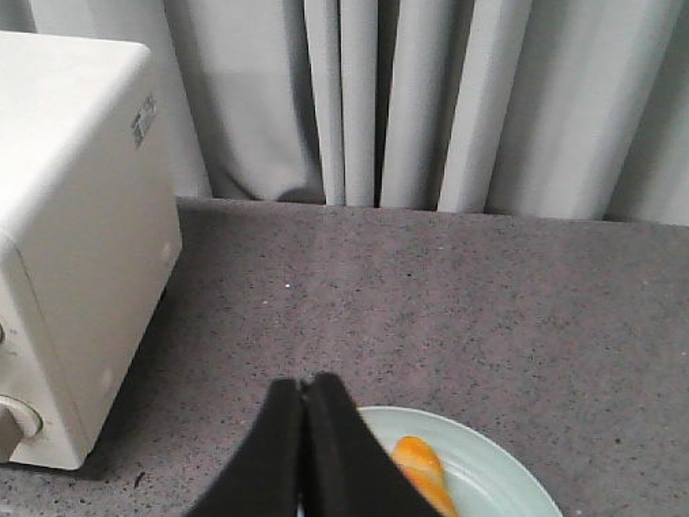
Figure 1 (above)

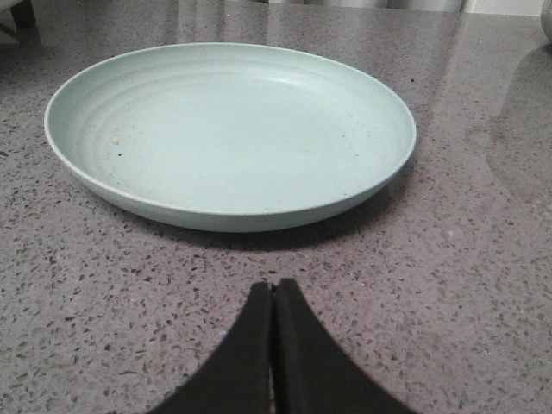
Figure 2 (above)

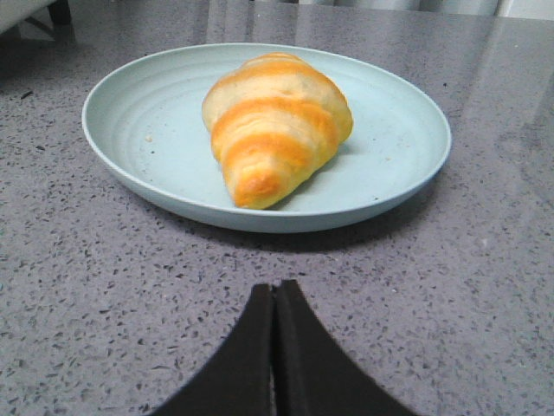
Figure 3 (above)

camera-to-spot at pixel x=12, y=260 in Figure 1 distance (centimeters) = 29.1
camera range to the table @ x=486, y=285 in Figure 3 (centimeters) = 18.4
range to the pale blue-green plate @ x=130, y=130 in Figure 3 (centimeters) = 25.1
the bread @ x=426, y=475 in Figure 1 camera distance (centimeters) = 40.0
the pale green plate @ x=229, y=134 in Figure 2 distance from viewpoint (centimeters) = 26.3
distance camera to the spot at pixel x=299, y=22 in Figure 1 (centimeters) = 54.7
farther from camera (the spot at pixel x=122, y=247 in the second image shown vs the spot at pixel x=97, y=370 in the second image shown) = spot at pixel x=122, y=247 in the second image shown
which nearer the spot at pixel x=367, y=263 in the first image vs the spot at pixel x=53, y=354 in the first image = spot at pixel x=53, y=354 in the first image
